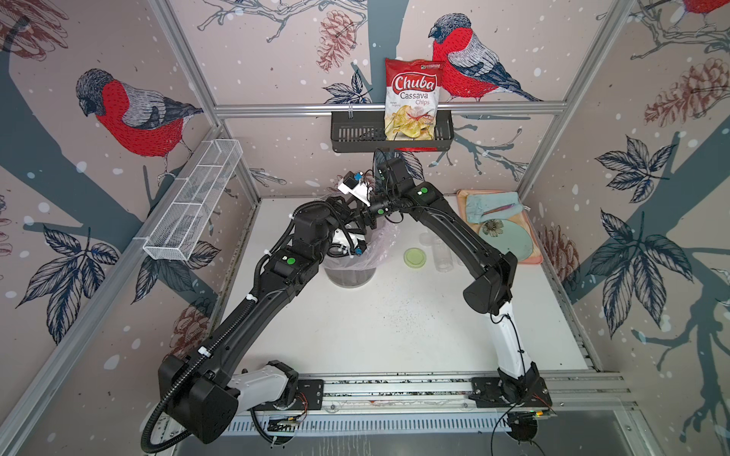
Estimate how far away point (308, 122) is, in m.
1.029
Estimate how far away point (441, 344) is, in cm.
83.3
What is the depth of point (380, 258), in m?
0.846
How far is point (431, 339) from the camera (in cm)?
84.5
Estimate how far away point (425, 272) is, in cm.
100.2
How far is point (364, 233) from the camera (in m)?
0.704
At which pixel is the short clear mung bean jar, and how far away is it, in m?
(443, 254), 1.012 m
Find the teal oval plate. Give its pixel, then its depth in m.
(507, 235), 1.086 m
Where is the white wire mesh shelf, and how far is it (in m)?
(185, 214), 0.762 m
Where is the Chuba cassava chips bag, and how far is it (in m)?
(413, 88), 0.857 m
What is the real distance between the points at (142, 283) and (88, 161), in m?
0.301
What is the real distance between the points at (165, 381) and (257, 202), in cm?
96.0
